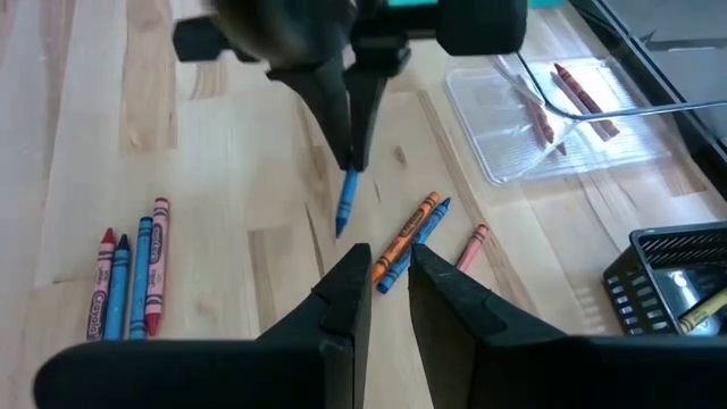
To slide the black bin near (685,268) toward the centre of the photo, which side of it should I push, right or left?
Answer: right
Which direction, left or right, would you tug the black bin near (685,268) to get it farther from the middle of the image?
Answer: right
